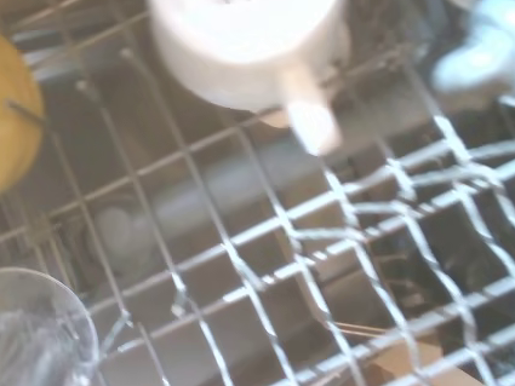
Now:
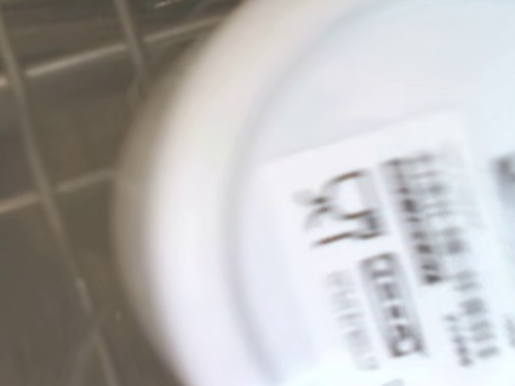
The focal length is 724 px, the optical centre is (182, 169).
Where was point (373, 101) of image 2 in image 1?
out of view
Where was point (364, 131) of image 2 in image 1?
out of view
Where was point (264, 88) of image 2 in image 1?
out of view
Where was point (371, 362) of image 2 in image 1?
[217, 9]
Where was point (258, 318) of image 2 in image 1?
[181, 1]
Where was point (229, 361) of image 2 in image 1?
[174, 15]
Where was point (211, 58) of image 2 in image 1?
out of view
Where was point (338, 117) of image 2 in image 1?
out of view
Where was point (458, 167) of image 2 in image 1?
out of view
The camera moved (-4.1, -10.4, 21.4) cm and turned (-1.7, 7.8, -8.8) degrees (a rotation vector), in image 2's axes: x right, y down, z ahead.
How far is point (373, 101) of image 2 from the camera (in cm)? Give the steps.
Match in image 1: out of view, so can't triangulate
Estimated depth ≈ 9.6 cm
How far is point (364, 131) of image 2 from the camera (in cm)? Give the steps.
Match in image 1: out of view, so can't triangulate
Estimated depth ≈ 9.6 cm
